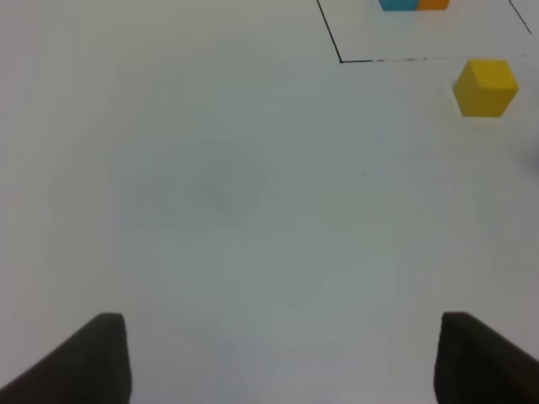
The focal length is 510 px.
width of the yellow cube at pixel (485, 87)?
approximately 60 mm
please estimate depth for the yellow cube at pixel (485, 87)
approximately 475 mm
